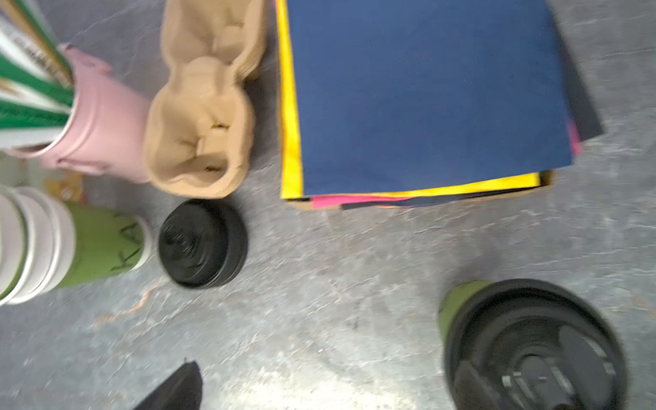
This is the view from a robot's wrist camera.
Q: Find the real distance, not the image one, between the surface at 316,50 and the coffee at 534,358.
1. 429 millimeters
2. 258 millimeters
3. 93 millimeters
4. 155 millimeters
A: 2
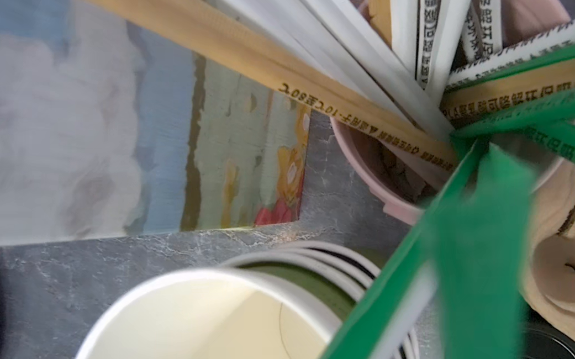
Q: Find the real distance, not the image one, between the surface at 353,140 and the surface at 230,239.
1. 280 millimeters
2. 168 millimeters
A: 2
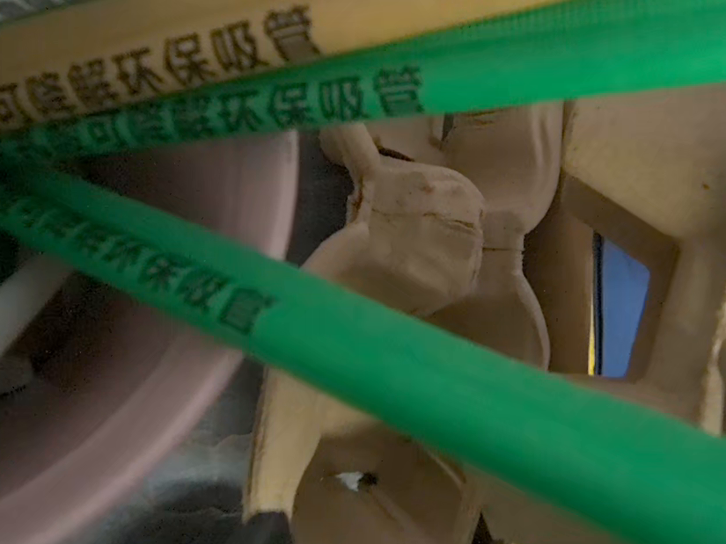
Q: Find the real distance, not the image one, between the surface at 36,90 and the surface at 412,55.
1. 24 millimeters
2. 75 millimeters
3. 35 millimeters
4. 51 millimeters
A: 4
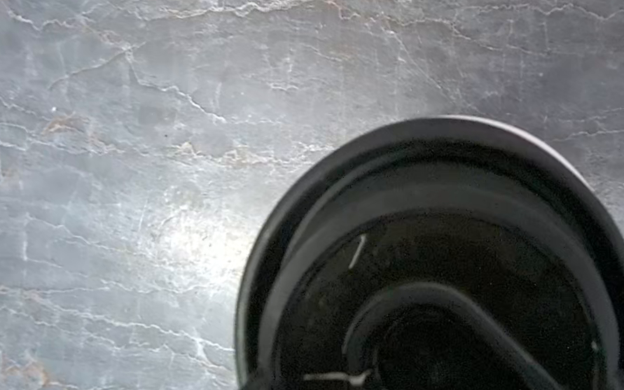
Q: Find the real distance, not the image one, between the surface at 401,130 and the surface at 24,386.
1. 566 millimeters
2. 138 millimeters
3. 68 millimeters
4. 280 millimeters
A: 4
